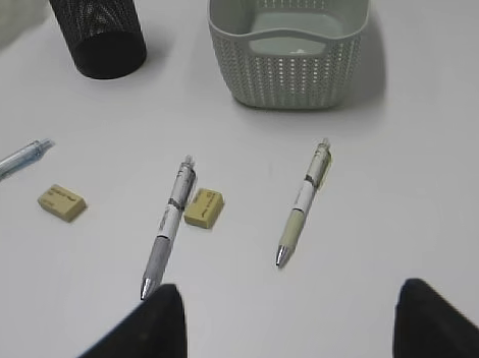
Operator: Taking rightward in the camera view as positive, is the sideways position of the eraser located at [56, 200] minus that of the gripper positive or negative?
A) positive
B) negative
Robot: B
Operator: A stop to keep the eraser from being dragged toward the gripper should go on which side of the eraser, left or right, in the camera's view?
A) left
B) right
Robot: B
